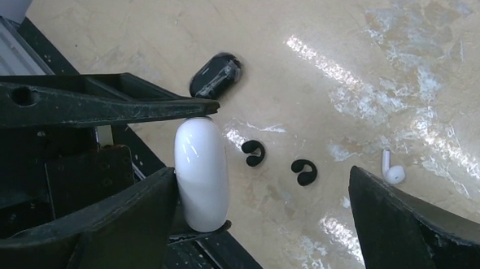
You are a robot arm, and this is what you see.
sideways offset the black earbud at (254,153) vs gripper
Give it in cm. Format: JSON Positive means right.
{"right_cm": -1.2}

how far ahead along the gripper direction is the white earbud at (392,171)
Give it in cm. Format: JSON
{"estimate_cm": 7.4}

The white earbud at (392,171), left or right of the fingertips, and how much, in cm? Format: JSON Positive means right.
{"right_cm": 11.2}

Distance of the black earbud at (254,153) from the lens, in cm? Format: JSON
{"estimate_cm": 34.1}

